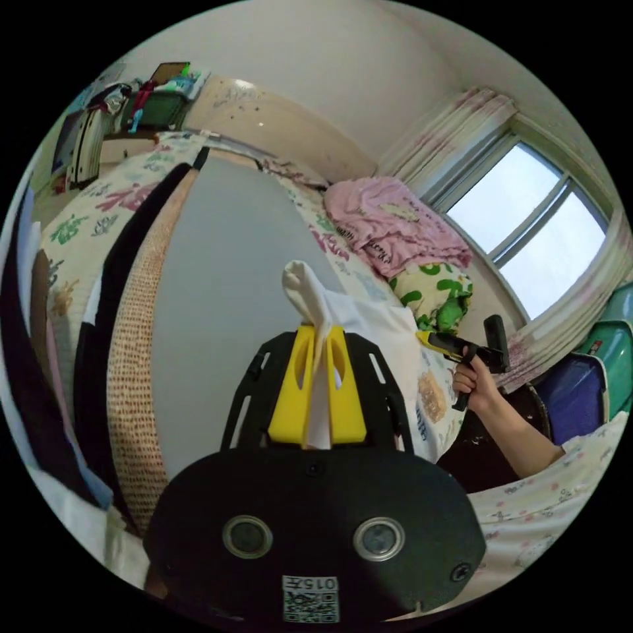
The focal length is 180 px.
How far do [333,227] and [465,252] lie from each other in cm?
106.2

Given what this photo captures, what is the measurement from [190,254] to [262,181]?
102.2 cm

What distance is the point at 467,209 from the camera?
1.52m

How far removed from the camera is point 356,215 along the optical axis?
1.16m

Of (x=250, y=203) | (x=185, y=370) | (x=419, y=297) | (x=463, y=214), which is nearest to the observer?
(x=185, y=370)

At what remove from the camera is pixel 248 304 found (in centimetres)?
41.2

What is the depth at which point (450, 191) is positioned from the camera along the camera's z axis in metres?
1.62

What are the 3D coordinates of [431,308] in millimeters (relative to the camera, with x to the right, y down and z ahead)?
(690, -90, 1023)

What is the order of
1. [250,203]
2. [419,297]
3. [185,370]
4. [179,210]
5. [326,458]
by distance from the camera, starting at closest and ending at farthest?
[326,458], [185,370], [179,210], [250,203], [419,297]

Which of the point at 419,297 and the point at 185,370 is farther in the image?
the point at 419,297

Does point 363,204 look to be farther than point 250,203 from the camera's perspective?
Yes

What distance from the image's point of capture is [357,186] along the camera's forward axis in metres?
1.29

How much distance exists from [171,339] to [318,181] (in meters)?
2.02

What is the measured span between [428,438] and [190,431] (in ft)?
2.50

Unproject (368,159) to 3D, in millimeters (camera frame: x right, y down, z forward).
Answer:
(698, -2335, 1967)

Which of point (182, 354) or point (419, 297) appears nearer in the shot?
point (182, 354)

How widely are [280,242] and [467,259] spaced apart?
1.46m

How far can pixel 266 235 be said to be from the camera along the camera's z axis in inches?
24.72

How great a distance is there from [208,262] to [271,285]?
0.600 ft

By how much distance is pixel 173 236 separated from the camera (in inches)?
14.92

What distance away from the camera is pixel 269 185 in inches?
40.35

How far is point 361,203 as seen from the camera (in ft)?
3.90

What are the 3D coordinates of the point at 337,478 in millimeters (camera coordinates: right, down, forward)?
(5, 46, 43)
